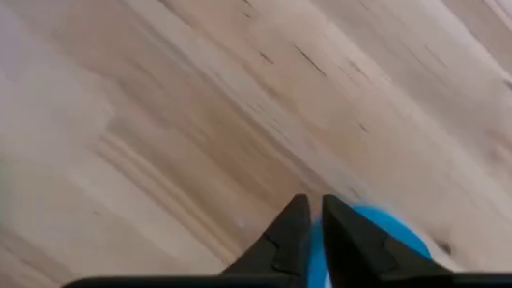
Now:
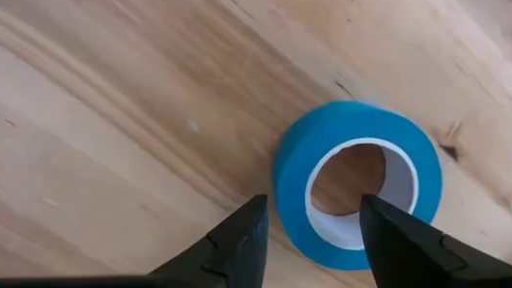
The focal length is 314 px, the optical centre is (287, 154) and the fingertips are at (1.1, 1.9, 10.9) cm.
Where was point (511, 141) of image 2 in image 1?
[495, 240]
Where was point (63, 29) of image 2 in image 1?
[149, 147]
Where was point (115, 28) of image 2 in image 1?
[188, 148]
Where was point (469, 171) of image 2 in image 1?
[460, 263]
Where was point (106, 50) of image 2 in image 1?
[179, 163]
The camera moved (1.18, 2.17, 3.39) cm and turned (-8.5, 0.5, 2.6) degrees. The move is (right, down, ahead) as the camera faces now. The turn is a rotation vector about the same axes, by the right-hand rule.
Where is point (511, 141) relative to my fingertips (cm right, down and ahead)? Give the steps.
In image 1: (495, 240)
Lens distortion: small
With the camera's turn undone = (495, 240) rotated by (8.5, -0.5, -2.6) degrees = (488, 182)
Shift in y = 182 - 141 = 41 px
Pixels from centre = 182 - 154 = 28 px
Depth = (focal length × move down - pixels from centre × move ahead) / shift = (314 × 2.17 - 28 × 3.39) / 41 = (681.38 - 94.92) / 41 = 586.46 / 41 = 14.3 cm
Right of the camera = (x - centre x) × depth / focal length = (511 - 287) × 14.3 / 314 = 10.2 cm
Down from the camera = (y - centre y) × depth / focal length = (141 - 154) × 14.3 / 314 = -0.6 cm
From the fingertips = (right, down, depth) - fingertips = (10.2, -0.6, 14.3) - (1.1, 1.9, 10.9) = (9.1, -2.5, 3.4) cm
Between the fingers? no
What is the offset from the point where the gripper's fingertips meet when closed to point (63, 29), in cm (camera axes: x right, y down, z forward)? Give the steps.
In image 1: (149, 147)
Lens distortion: small
With the camera's turn undone = (149, 147) rotated by (8.5, -0.5, -2.6) degrees = (143, 106)
Shift in x = 143 - 63 = 80 px
Pixels from centre = 143 - 287 = -144 px
Depth = (focal length × move right - pixels from centre × move ahead) / shift = (314 × 1.18 - (-144) × 3.39) / 80 = (370.52 - (-488.16)) / 80 = 858.68 / 80 = 10.7 cm
Right of the camera ≈ -7.8 cm
Down from the camera ≈ -4.3 cm
From the fingertips = (right, down, depth) - fingertips = (-7.8, -4.3, 10.7) - (1.1, 1.9, 10.9) = (-8.9, -6.2, -0.2) cm
Between the fingers? no
